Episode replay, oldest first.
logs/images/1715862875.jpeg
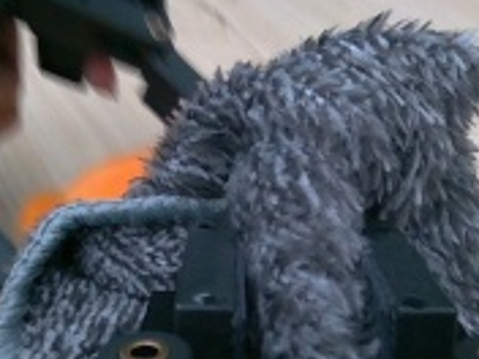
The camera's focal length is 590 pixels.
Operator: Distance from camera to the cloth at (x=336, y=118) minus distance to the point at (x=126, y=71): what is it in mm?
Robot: -288 millimetres
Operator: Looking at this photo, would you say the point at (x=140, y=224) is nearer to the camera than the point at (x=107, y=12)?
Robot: yes
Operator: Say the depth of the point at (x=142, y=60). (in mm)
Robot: 178 millimetres
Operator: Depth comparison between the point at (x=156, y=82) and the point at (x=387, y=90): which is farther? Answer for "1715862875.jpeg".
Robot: the point at (x=156, y=82)
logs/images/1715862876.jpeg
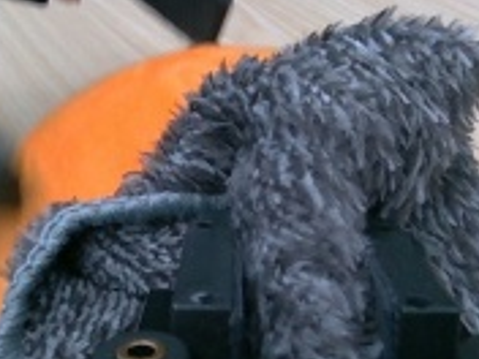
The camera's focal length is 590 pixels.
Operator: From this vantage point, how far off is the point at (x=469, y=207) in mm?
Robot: 104 millimetres
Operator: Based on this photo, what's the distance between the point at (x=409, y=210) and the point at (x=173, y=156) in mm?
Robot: 42 millimetres
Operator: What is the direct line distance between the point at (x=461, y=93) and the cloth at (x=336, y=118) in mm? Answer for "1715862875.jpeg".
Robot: 21 millimetres
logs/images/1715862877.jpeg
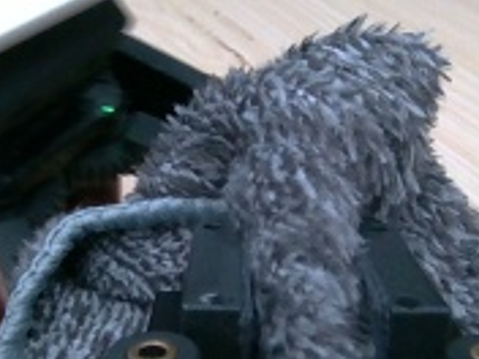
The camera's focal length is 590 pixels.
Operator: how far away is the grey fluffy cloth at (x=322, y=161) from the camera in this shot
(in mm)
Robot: 93 millimetres
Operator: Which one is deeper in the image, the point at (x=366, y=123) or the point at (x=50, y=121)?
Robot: the point at (x=50, y=121)
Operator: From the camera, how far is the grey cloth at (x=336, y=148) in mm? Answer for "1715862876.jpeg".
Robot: 88 millimetres
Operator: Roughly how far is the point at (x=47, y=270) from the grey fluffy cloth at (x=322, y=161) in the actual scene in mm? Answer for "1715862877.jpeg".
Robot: 49 millimetres
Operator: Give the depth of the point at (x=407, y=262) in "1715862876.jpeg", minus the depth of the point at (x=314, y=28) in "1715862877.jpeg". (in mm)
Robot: -413 millimetres
